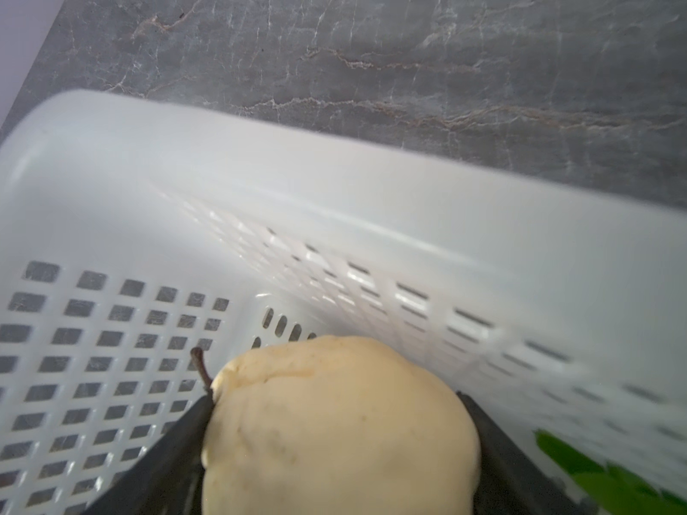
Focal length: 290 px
The surface at x=597, y=96 sits 0.13 m from the camera.
The beige toy pear at x=335, y=423 sits 0.07 m from the camera.
The surface at x=582, y=159 sits 0.12 m from the camera.
The surface at x=21, y=406 sits 0.10 m from the camera.
The surface at x=139, y=377 sits 0.13 m from the camera.
The surface at x=611, y=167 sits 0.12 m from the camera.
From the lens, the surface at x=567, y=61 is about 0.13 m away.
The camera sees the surface at x=421, y=75 at a depth of 0.16 m.
